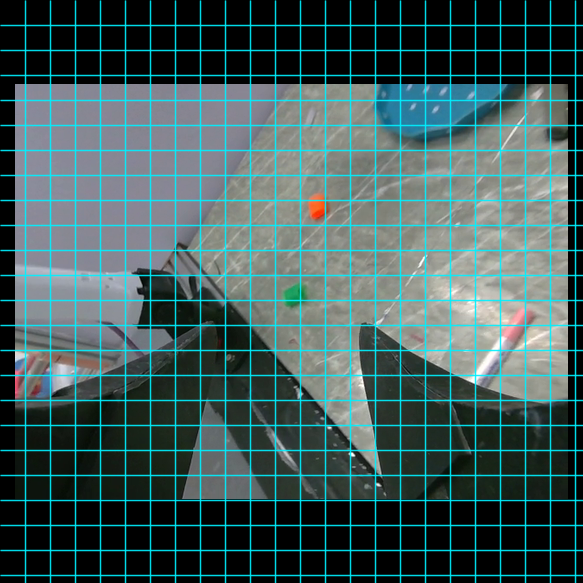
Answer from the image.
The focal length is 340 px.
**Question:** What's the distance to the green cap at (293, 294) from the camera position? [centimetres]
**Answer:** Around 47.0 cm

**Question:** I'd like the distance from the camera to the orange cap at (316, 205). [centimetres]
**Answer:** Around 50.3 cm

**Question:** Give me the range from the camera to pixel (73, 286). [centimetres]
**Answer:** Around 39.9 cm

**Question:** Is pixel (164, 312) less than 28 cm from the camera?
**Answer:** No

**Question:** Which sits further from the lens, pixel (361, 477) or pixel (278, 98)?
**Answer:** Pixel (278, 98)

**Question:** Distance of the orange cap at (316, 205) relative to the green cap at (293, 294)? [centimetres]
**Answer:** Around 14.0 cm

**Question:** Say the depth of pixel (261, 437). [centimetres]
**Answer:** Around 42.9 cm

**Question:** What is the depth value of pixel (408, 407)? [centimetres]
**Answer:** Around 8.2 cm

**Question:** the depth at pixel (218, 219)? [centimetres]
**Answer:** Around 70.5 cm

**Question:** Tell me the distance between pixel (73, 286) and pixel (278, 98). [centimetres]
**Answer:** Around 58.6 cm

